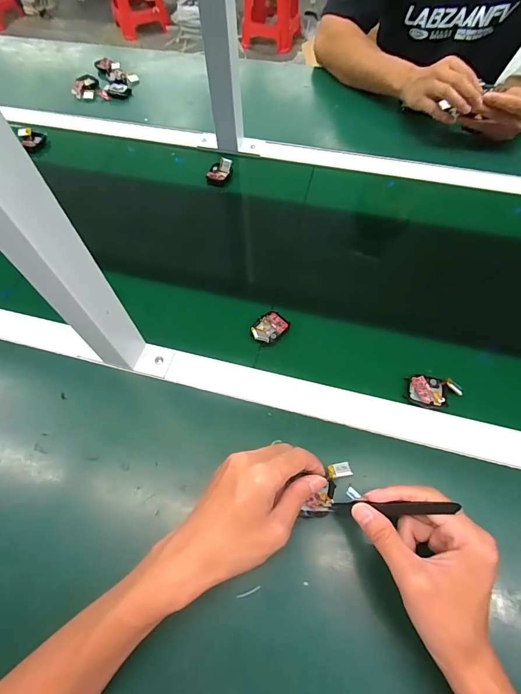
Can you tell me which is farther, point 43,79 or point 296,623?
point 43,79

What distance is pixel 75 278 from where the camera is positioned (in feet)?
0.991

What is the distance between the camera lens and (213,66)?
52.4 centimetres

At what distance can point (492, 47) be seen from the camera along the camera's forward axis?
0.745 meters

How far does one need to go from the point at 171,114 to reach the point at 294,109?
0.257m

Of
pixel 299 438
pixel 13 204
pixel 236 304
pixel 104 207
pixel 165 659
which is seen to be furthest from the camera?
pixel 104 207

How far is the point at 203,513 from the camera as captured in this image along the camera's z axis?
0.929 ft

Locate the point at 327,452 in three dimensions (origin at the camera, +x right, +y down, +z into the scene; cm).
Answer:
(7.3, 11.5, 39.2)

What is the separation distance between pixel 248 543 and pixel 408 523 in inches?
5.59

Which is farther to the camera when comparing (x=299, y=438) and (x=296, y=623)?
(x=299, y=438)

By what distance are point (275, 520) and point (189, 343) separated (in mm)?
263

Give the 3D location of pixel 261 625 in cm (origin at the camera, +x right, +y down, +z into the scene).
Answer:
(0.1, 24.5, 31.4)

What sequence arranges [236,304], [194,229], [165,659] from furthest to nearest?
[194,229], [236,304], [165,659]

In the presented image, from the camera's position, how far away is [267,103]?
0.755m

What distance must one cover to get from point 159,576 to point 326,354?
12.36 inches

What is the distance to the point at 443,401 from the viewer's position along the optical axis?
40.3 cm

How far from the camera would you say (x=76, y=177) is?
641 mm

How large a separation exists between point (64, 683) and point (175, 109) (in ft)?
2.903

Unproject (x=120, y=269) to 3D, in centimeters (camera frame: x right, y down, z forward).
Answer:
(-31.9, -17.8, 81.6)

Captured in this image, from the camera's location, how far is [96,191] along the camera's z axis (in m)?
0.679

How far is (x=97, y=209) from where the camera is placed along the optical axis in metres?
0.706

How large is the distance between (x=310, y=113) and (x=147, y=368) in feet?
2.129
